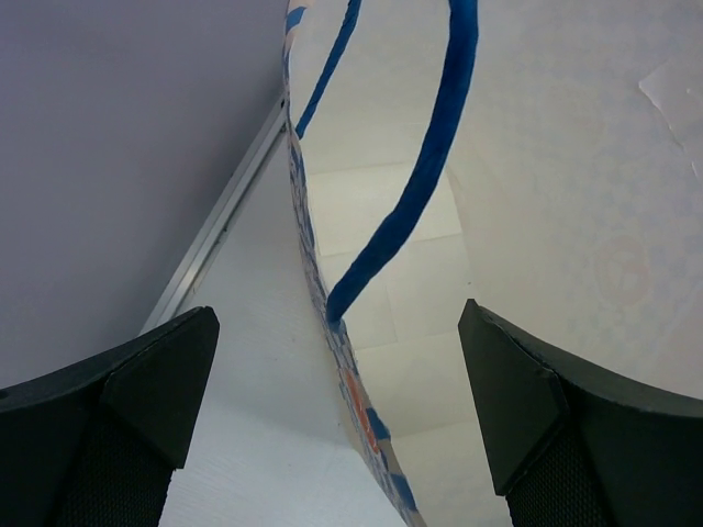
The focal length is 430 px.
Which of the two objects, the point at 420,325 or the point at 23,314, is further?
the point at 420,325

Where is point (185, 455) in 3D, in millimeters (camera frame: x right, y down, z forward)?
(-50, 55, 123)

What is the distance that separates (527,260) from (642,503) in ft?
1.369

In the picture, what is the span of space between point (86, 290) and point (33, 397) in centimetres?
28.5

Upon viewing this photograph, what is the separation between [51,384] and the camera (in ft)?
0.274

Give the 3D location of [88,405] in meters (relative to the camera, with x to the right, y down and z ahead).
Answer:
(-0.050, 0.026, 0.079)

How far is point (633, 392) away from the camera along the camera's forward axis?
75mm

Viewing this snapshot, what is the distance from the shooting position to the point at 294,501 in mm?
379

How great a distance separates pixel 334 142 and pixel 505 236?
0.210 metres

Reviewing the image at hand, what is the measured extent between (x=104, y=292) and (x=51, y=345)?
0.053m

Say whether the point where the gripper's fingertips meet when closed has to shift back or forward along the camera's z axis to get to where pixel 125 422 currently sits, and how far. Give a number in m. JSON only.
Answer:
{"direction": "back", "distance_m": 0.057}

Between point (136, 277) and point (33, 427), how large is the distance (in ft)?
1.103

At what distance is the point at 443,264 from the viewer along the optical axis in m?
0.443

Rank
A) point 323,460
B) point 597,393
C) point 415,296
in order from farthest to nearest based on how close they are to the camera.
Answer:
point 415,296
point 323,460
point 597,393

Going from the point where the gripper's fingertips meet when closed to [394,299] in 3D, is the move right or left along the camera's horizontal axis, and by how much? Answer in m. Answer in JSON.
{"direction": "right", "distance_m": 0.044}

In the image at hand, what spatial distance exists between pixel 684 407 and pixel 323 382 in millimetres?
363

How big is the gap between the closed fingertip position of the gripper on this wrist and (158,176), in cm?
26.9

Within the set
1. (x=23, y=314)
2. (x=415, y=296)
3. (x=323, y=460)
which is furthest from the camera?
(x=415, y=296)

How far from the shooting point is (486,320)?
128mm

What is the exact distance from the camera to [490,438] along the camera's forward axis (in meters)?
0.122

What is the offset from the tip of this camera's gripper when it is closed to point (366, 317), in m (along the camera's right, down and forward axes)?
(0.016, 0.026, 0.274)

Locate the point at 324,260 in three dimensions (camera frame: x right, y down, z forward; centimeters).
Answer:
(-3.4, -0.6, 43.0)

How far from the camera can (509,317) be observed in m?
0.437

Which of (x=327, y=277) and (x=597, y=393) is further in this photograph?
(x=327, y=277)

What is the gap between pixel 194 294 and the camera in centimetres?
41.2

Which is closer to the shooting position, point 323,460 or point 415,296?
point 323,460

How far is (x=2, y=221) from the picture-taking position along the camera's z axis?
251mm
